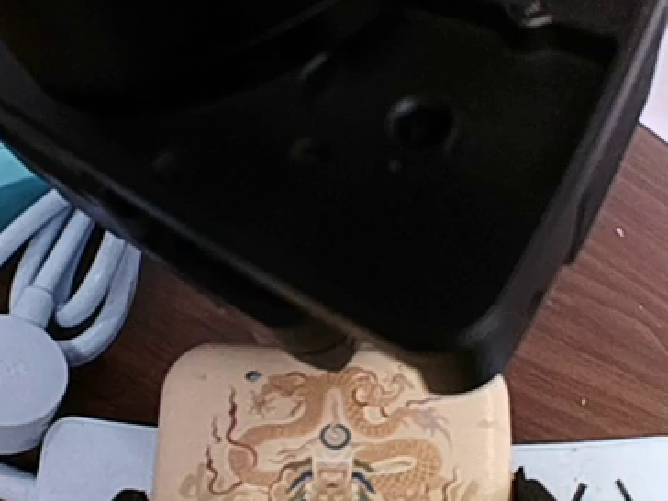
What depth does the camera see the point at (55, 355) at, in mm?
About 155 millimetres
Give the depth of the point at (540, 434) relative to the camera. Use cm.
About 25 centimetres
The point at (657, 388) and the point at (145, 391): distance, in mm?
About 255 millimetres
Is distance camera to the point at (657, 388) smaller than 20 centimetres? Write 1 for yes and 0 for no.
0
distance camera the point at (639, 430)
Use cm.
About 27 centimetres
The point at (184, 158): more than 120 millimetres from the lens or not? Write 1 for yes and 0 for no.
0
